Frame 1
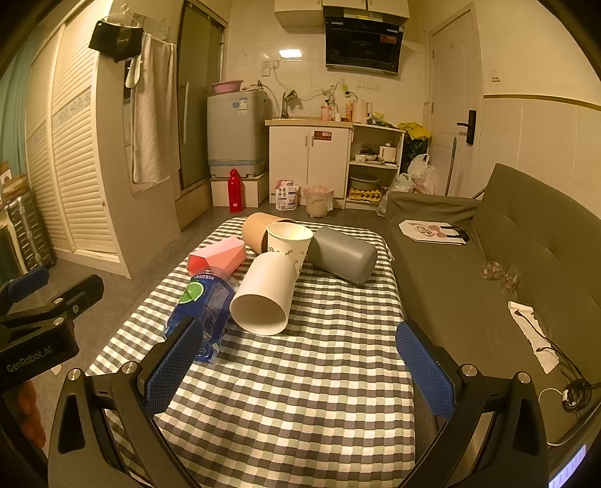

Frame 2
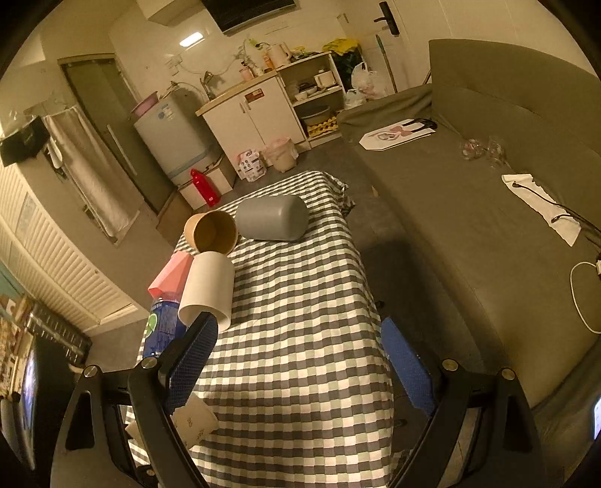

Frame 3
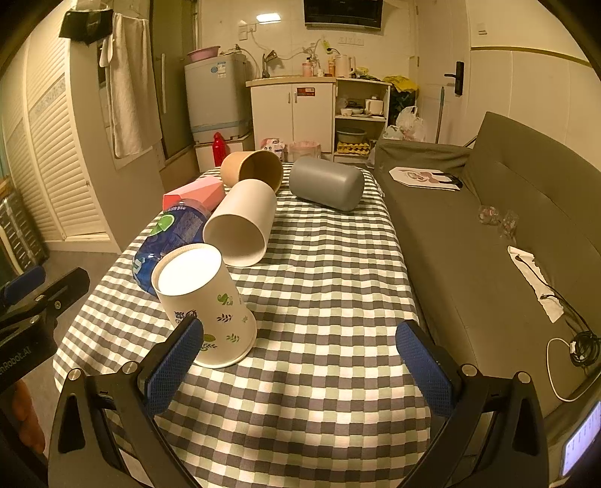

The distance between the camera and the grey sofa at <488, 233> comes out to 640 mm.
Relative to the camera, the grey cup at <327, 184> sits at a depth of 323 mm.
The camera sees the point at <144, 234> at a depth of 320 mm.
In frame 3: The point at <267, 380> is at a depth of 160 mm.
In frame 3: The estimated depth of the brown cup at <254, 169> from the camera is 400 mm.
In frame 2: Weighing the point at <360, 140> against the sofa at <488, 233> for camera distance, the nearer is the sofa at <488, 233>.
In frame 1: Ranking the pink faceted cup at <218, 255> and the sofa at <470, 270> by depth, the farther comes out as the sofa.
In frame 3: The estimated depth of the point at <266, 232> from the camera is 238 mm.
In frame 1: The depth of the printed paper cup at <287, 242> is 331 mm.
